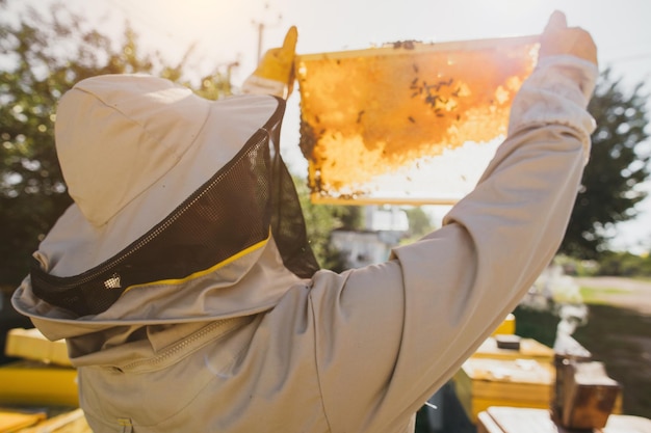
Identify the one closer to the camera: the black mesh screen or the wooden hive box near (503, 384). Reply in plain English.
=> The nearer one is the black mesh screen.
How about the beekeeper's hood, does it exceed 80 cm across?
=> no
Say the depth of the beekeeper's hood. Reply in plain English.
=> That's 76.1 cm.
